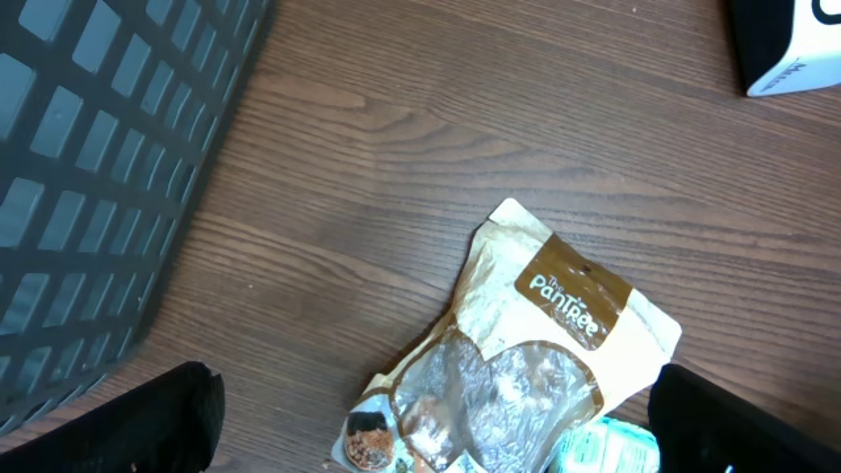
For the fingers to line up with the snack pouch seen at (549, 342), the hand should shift 0.085 m right.
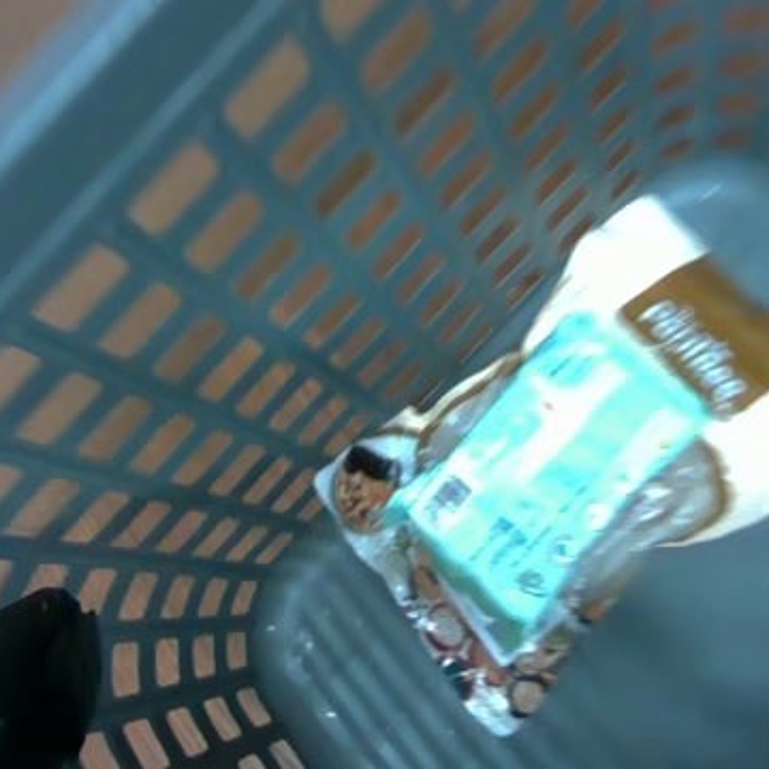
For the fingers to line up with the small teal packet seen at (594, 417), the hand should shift 0.070 m right.
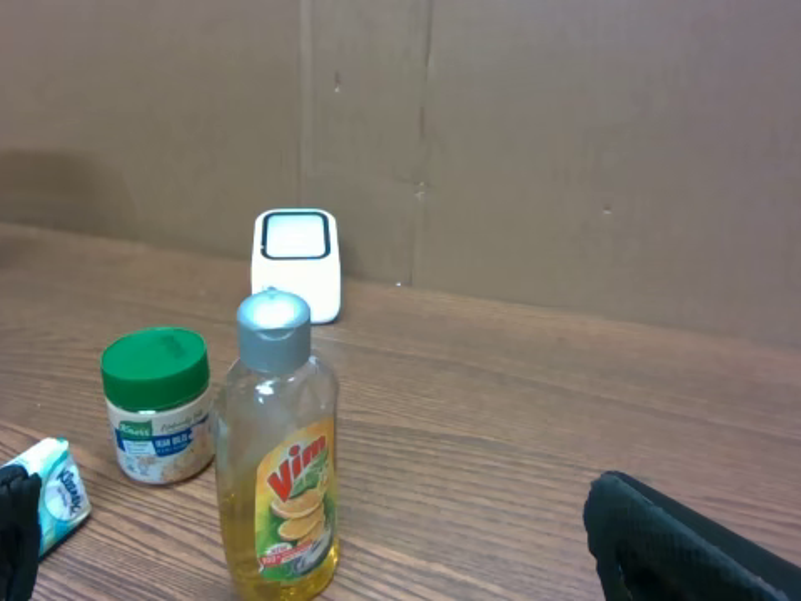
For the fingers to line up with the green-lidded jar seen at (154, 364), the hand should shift 0.108 m left.
